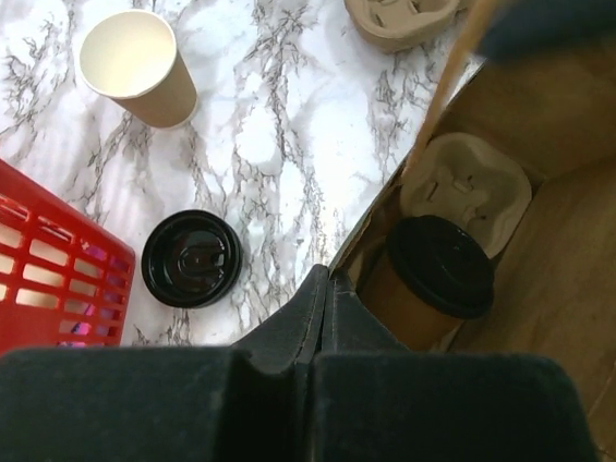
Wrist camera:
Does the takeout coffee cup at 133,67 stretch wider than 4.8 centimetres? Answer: yes
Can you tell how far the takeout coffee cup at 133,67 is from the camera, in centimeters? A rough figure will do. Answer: 37 centimetres
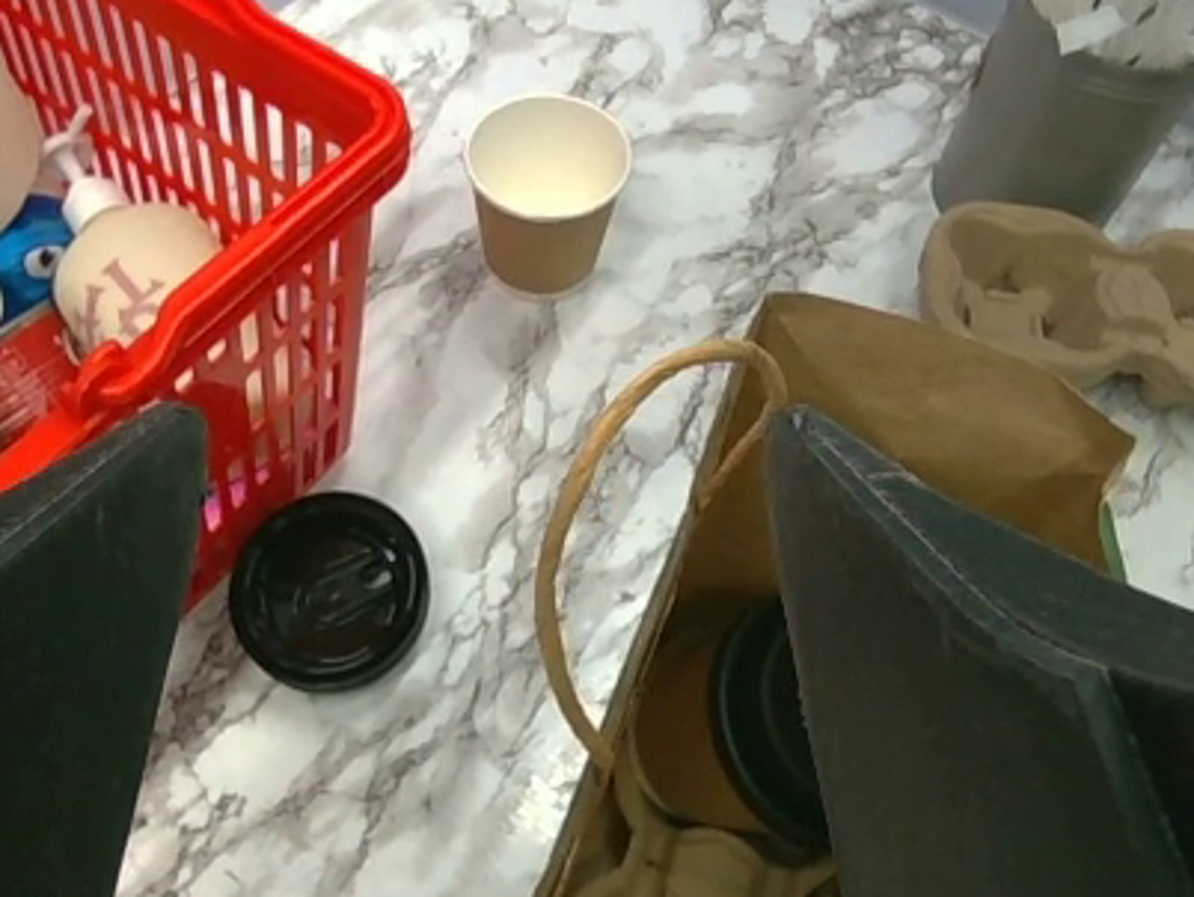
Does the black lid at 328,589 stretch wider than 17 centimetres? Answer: no
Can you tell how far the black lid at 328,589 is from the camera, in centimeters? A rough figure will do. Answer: 54 centimetres
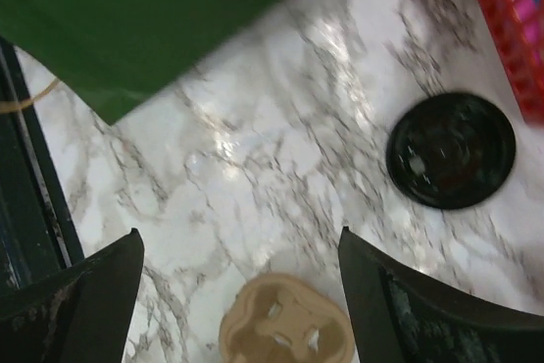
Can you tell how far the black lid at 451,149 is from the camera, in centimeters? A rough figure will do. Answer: 30 centimetres
